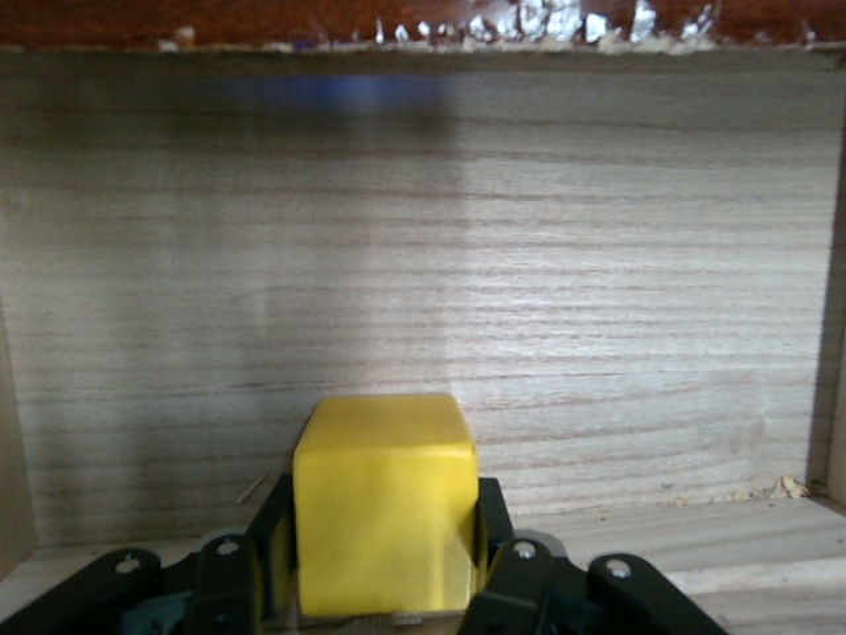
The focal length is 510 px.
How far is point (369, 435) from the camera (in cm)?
14.8
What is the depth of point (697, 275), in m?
0.192
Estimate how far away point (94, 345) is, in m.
0.172
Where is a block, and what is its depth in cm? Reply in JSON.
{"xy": [385, 503], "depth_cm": 13.9}
